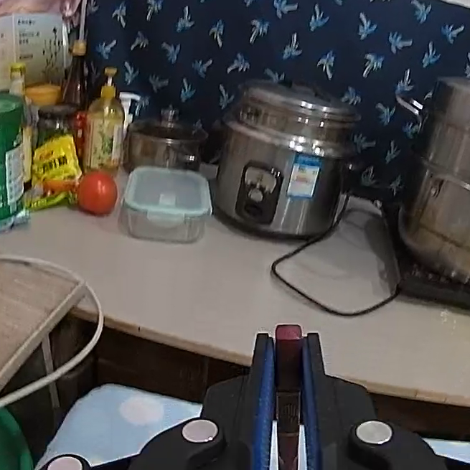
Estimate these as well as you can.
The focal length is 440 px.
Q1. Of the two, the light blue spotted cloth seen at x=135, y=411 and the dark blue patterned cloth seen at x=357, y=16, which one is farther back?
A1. That would be the dark blue patterned cloth.

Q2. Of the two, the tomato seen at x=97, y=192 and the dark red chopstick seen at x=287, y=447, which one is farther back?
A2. That would be the tomato.

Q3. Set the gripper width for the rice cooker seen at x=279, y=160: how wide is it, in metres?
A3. Best guess: 0.234m.

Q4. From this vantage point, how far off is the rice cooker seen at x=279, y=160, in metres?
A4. It's 0.729m away.

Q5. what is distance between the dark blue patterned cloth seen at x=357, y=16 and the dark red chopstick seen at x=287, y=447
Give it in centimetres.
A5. I'd say 94.3cm.

